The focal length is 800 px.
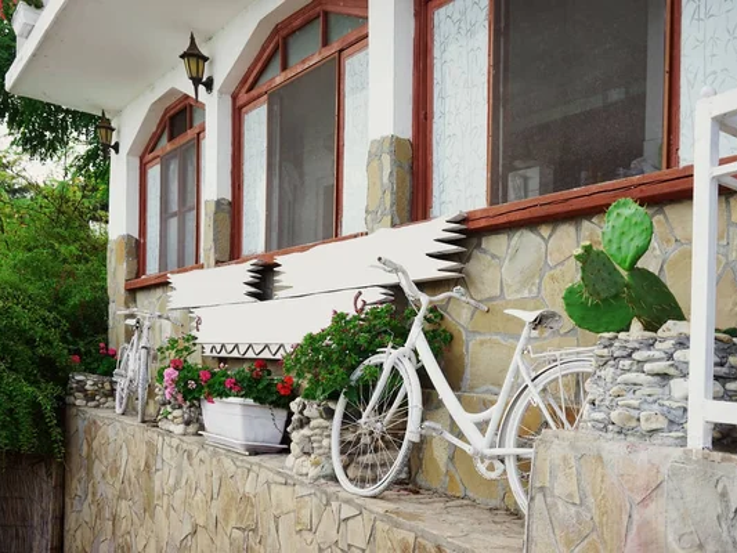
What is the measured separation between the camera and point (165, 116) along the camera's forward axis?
8.23m

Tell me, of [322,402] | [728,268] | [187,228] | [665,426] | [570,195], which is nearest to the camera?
[665,426]

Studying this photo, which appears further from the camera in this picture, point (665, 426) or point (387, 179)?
point (387, 179)

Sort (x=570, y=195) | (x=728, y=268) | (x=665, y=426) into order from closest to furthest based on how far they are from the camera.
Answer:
1. (x=665, y=426)
2. (x=728, y=268)
3. (x=570, y=195)

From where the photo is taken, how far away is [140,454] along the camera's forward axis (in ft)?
21.3

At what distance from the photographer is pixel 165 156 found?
8218mm

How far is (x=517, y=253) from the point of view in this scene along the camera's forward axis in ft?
12.4

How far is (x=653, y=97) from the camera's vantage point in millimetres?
3318

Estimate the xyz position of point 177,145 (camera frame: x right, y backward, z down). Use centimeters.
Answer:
(-188, -792, -129)

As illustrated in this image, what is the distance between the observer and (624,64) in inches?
136

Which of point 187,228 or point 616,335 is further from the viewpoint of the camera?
point 187,228

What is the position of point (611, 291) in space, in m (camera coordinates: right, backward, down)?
(0.76, -2.52, 0.05)

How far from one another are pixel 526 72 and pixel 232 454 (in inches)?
113

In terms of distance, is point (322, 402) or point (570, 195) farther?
point (322, 402)

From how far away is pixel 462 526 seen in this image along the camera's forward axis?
325cm

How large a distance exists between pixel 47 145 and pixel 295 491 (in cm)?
1009

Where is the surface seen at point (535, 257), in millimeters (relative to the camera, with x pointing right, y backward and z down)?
(768, -3695, -86)

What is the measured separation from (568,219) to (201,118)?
4803mm

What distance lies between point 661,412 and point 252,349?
3.95 metres

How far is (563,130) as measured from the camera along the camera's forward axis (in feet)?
12.3

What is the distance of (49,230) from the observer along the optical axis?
1072 centimetres

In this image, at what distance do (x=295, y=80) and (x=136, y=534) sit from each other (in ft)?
12.6

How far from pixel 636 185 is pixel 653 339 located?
1010 millimetres
